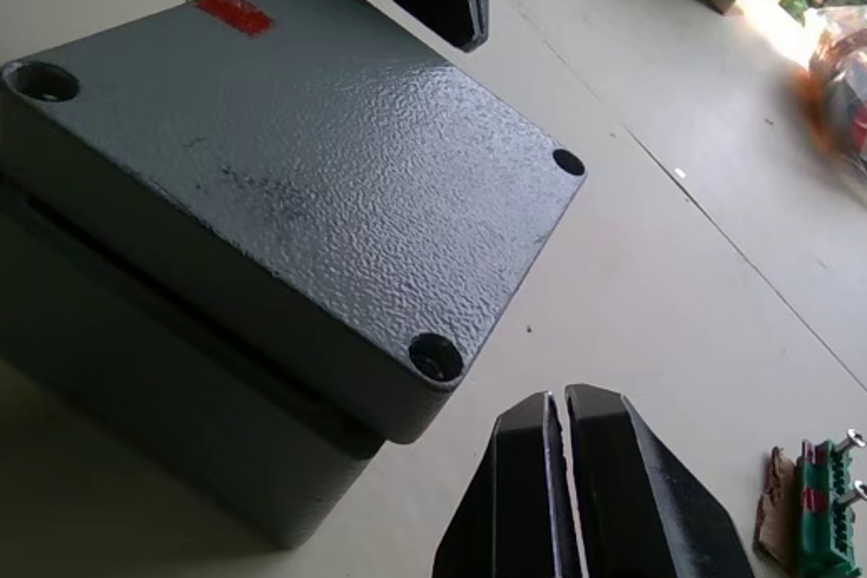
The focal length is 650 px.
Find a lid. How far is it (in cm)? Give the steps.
Position in the image: (284, 176)
Edges: (103, 31), (500, 313)
Apparent span = √((500 − 103)² + (313 − 31)²) = 487 px
Physical span ≈ 6.9 cm
Depth = focal length × physical span / apparent span = 650 × 6.9 / 487 = 9.2 cm
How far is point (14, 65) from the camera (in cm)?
7.8
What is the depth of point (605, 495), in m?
0.072
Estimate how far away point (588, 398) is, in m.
0.098
